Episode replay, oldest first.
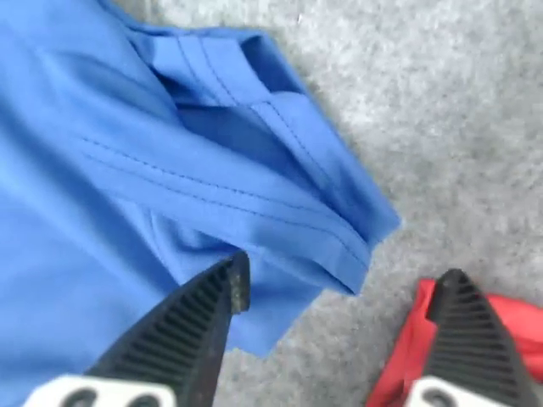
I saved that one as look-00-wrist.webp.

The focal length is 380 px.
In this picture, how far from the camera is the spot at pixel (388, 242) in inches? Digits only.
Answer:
6.5
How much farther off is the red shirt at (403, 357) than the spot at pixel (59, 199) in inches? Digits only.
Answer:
1.8
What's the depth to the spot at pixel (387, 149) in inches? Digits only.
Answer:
5.8
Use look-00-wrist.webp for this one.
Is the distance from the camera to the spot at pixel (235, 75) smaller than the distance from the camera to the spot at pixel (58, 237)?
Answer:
yes
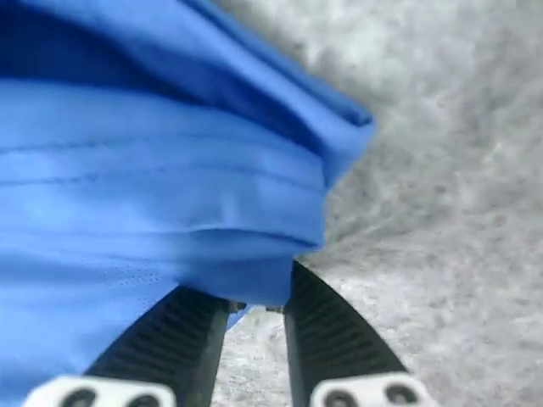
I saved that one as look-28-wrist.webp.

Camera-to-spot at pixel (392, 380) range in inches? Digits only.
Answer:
3.0
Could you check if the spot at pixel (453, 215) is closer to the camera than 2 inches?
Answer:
no
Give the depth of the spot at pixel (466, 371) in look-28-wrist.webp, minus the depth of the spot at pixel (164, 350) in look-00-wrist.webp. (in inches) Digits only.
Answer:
2.1
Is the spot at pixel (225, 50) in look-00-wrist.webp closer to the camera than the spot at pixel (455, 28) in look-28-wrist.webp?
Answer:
no
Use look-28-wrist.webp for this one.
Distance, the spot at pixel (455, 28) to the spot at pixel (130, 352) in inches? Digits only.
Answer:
3.7
